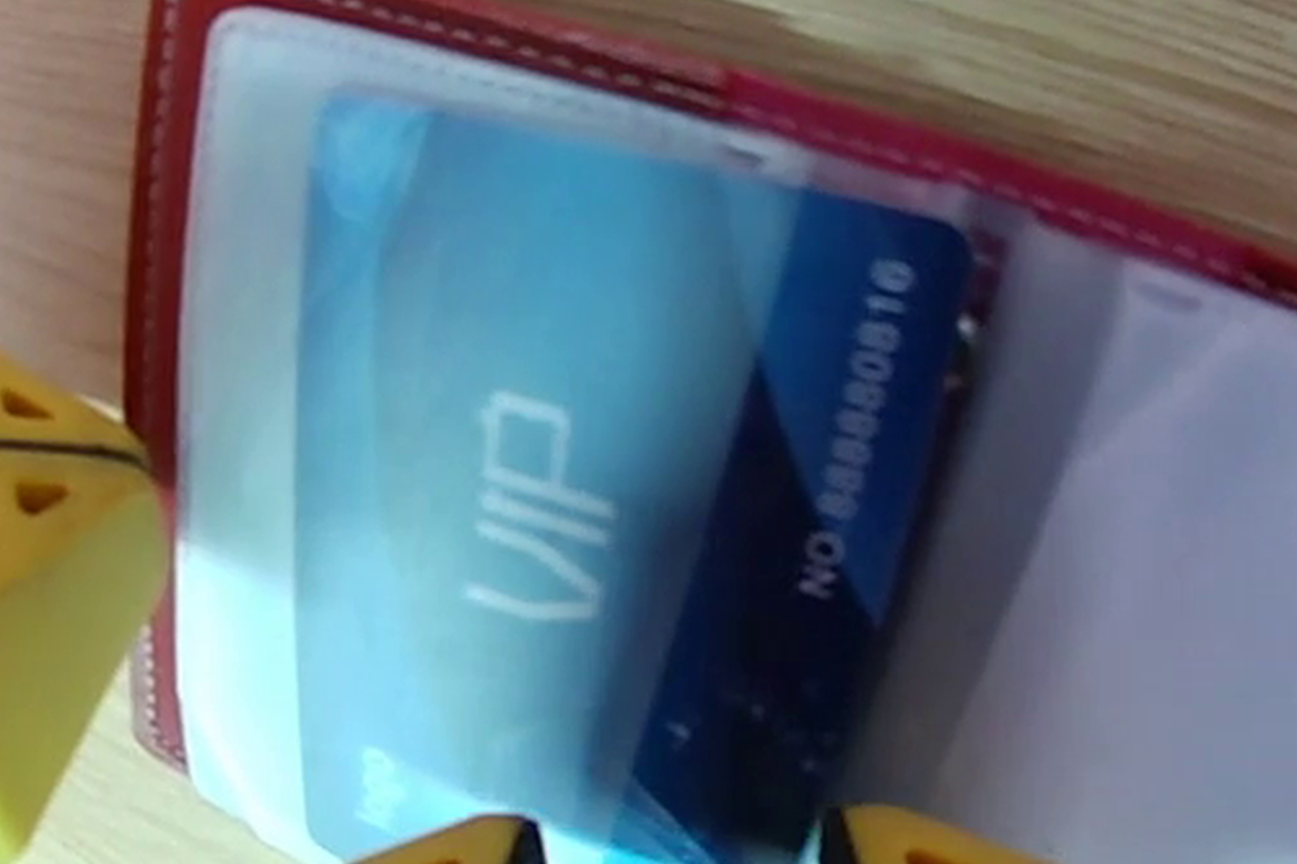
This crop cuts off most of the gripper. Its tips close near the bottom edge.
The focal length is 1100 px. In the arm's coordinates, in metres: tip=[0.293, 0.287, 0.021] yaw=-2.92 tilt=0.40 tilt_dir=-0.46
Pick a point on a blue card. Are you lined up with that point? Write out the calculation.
Blue card: at (634, 489)
Where the gripper would land: (706, 833)
Error right in the picture ~ -0.007 m
Error up in the picture ~ 0.034 m
Picture right, in the arm's axes = (cos(yaw), sin(yaw)) = (cos(-2.92), sin(-2.92)) = (-0.976, -0.220)
Picture up, in the arm's axes = (-sin(yaw), cos(yaw)) = (0.220, -0.976)
Move = error right * picture right + error up * picture up = -0.007 * (-0.976, -0.220) + 0.034 * (0.220, -0.976) = (0.014, -0.032) m
New position = tip + move = (0.293, 0.287) + (0.014, -0.032) = (0.307, 0.255) m
Distance to move = sqrt(0.014**2 + (-0.032)**2) = 0.035 m
Lined up (within 0.02 m)? 0.035 >= 0.02, so no
